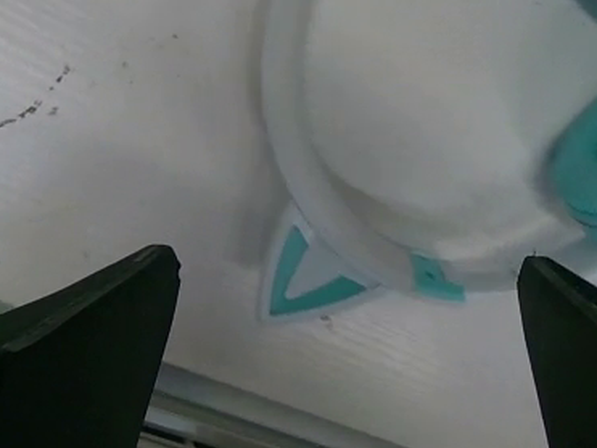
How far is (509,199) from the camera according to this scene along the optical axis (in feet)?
0.88

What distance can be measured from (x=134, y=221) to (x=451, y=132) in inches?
5.02

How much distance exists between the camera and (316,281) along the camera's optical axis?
0.24 m

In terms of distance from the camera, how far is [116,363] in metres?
0.12

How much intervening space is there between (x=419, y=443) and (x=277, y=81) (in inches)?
7.61

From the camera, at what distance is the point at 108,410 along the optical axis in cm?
12.1

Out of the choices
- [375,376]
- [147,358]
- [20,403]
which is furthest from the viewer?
[375,376]

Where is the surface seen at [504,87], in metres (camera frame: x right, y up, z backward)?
(0.084, 0.055, -0.248)

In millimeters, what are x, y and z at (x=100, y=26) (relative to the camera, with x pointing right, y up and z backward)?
(-65, 66, -215)

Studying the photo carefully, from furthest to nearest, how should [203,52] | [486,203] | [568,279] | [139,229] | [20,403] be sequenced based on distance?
[486,203] > [139,229] > [203,52] > [568,279] > [20,403]

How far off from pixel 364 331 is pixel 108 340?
17.4 cm

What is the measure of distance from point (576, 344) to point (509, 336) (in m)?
0.20

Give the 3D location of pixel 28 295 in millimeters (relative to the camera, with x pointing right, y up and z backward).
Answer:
(-99, -26, -246)

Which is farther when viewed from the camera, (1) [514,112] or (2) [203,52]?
(1) [514,112]

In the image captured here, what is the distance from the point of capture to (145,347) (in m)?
0.14

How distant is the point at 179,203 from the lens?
243mm

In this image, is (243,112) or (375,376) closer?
(243,112)

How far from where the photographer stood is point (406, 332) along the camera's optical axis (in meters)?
0.28

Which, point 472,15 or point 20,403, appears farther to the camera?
point 472,15

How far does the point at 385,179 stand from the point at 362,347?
0.256 feet

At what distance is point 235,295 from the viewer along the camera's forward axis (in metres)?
0.26

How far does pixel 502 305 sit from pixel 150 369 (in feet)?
0.64

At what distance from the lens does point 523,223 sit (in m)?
0.27
